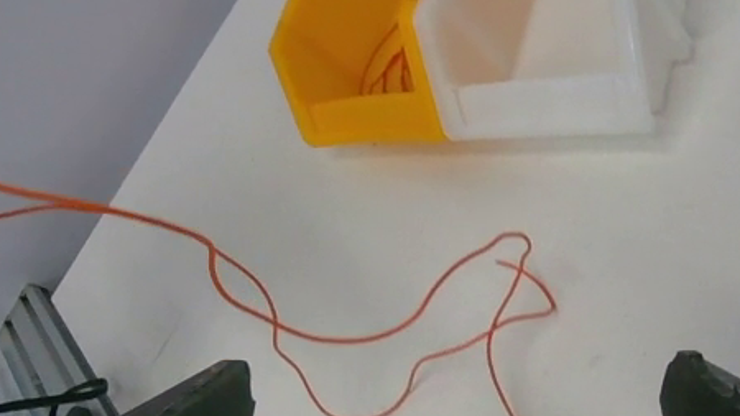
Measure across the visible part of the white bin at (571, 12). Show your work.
True size ~ 13.1 cm
Edges: (416, 12), (684, 12)
Size in the image = 684 - 416 = 268 px
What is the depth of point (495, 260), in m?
0.379
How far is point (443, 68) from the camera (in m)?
0.369
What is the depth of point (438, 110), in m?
0.383
